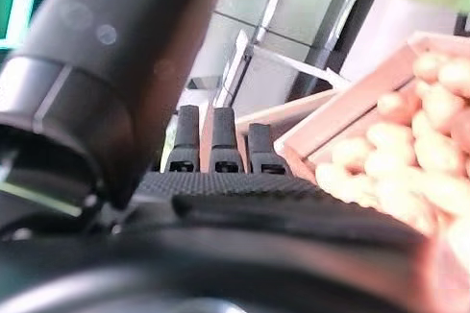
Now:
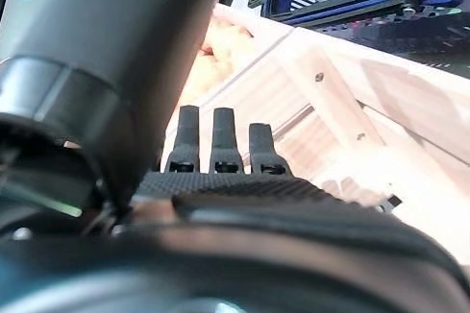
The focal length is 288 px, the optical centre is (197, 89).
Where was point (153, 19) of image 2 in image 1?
on the gripper
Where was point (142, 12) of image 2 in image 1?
on the gripper
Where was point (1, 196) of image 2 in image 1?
on the gripper
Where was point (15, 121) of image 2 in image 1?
on the gripper
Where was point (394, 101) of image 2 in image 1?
out of view
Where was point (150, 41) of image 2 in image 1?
on the gripper
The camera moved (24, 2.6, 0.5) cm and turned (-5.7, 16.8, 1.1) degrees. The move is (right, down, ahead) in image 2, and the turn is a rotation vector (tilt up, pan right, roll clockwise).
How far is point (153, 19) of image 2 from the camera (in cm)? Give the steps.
Same point in image 1: it moves with the camera, so can't triangulate
Depth: about 5.8 cm
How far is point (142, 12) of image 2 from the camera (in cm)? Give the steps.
Same point in image 1: it moves with the camera, so can't triangulate
Depth: about 5.7 cm
